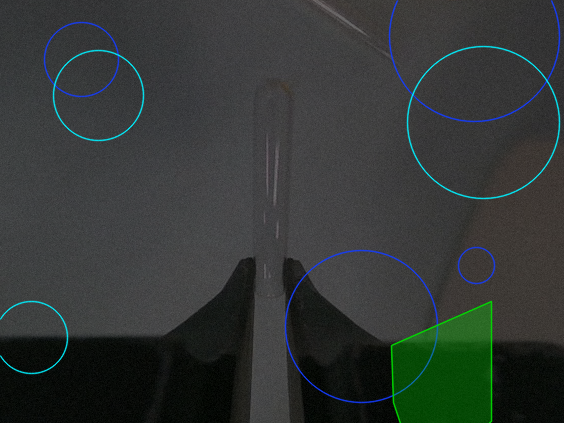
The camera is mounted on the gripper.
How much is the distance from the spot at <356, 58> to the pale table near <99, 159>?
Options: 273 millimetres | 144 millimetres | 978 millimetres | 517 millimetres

144 millimetres

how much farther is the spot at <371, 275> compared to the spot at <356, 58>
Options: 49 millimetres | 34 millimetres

49 millimetres

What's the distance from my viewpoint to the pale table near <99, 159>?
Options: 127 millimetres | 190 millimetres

190 millimetres

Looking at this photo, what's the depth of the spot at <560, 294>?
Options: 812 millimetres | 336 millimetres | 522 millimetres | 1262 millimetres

336 millimetres

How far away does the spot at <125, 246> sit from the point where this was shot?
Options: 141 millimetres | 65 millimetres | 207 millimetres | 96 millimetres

207 millimetres

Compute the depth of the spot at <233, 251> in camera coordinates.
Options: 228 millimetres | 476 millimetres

228 millimetres

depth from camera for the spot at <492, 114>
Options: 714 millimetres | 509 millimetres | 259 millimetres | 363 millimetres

259 millimetres

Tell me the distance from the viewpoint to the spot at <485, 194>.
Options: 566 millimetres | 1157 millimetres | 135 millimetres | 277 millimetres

277 millimetres

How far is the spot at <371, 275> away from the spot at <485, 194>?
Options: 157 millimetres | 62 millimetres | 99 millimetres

99 millimetres

